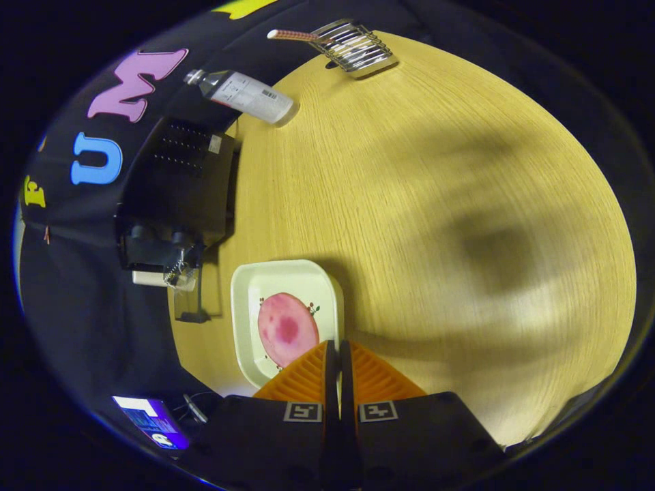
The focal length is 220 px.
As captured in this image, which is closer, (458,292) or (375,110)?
(458,292)

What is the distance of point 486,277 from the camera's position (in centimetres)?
12.0

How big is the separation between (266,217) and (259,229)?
0.83 inches

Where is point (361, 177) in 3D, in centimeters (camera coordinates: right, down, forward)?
(3.0, -7.0, 19.2)

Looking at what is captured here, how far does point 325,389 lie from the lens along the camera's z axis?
0.274ft

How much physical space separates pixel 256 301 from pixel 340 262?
0.340 feet

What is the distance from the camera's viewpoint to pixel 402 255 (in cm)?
16.2

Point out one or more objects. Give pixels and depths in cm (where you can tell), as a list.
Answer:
- wooden table [440,204]: 14.6 cm
- capped bottle [245,95]
- lit screen [153,423]
- white square plate [249,286]: 23.1 cm
- black toaster oven [181,191]: 26.7 cm
- metal wire rack [355,46]

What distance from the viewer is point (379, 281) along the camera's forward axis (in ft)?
0.568

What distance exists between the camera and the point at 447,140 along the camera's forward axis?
0.463ft

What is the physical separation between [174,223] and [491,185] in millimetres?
347

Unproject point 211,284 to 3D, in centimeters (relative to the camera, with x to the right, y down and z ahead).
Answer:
(-22.1, 8.1, 38.0)

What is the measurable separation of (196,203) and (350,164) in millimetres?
230

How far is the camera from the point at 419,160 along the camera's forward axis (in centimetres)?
15.7

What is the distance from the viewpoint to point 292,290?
19.6 centimetres

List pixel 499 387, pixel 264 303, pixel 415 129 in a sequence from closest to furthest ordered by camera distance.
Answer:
pixel 499 387
pixel 415 129
pixel 264 303

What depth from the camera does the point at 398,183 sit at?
0.168 meters

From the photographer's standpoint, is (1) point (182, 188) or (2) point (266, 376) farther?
(1) point (182, 188)
